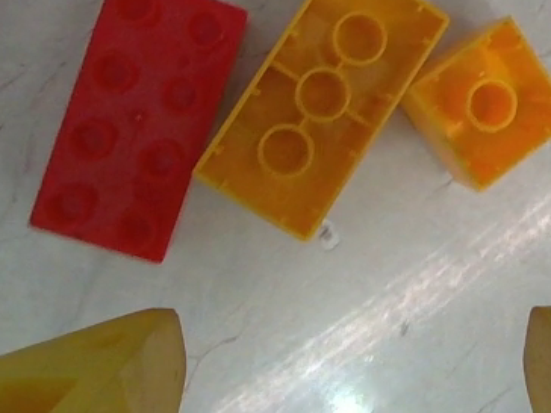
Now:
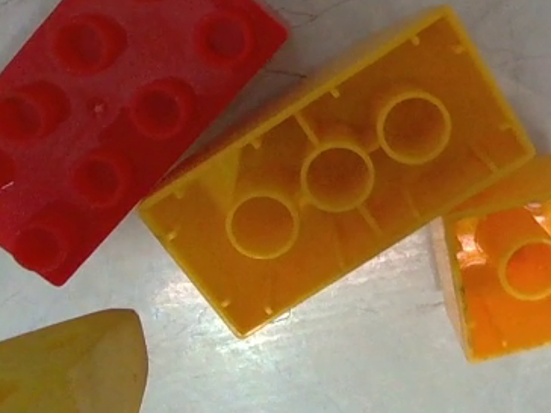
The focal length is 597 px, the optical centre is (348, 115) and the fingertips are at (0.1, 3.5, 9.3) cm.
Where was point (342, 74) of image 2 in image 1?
[294, 19]
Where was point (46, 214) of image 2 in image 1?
[131, 206]
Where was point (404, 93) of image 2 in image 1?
[342, 16]
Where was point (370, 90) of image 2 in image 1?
[318, 24]
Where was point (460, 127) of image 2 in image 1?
[391, 24]
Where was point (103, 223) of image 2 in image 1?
[175, 195]
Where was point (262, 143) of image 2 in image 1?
[260, 90]
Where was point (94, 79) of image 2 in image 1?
[129, 93]
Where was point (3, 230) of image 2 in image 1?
[105, 233]
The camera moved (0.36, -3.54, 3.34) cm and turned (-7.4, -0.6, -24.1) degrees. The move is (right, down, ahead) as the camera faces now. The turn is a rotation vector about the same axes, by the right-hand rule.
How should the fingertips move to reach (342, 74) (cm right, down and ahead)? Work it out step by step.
Same point in image 1: (294, 19)
Lens distortion: small
Without the rotation = (294, 19) rotated by (7.4, 0.6, 24.1) degrees = (360, -73)
Shift in y = -73 - 74 = -147 px
Pixels from centre = -73 - 115 = -188 px
Depth = (focal length × move down - pixels from centre × move ahead) / shift = (597 × (-3.54) - (-188) × 3.34) / (-147) = (-2113.38 - (-627.92)) / (-147) = -1485.46 / (-147) = 10.1 cm
Right of the camera = (x - centre x) × depth / focal length = (342 - 348) × 10.1 / 597 = -0.1 cm
Down from the camera = (y - centre y) × depth / focal length = (74 - 115) × 10.1 / 597 = -0.7 cm
Offset = (right, down, depth) - fingertips = (-0.1, -0.7, 10.1) - (0.1, 3.5, 9.3) = (-0.2, -4.2, 0.8) cm
Would closing now pinch that exact spot? no
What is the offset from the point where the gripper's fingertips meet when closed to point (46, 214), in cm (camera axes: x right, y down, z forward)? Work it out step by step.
Same point in image 1: (131, 206)
Lens distortion: small
Without the rotation = (131, 206) rotated by (7.4, 0.6, 24.1) degrees = (136, 36)
Shift in y = 36 - 214 = -178 px
Pixels from centre = 36 - 115 = -79 px
Depth = (focal length × move down - pixels from centre × move ahead) / shift = (597 × (-3.54) - (-79) × 3.34) / (-178) = (-2113.38 - (-263.86)) / (-178) = -1849.52 / (-178) = 10.4 cm
Right of the camera = (x - centre x) × depth / focal length = (46 - 348) × 10.4 / 597 = -5.3 cm
Down from the camera = (y - centre y) × depth / focal length = (214 - 115) × 10.4 / 597 = 1.7 cm
Offset = (right, down, depth) - fingertips = (-5.3, 1.7, 10.4) - (0.1, 3.5, 9.3) = (-5.4, -1.8, 1.1) cm
Would closing now pinch that exact spot? no
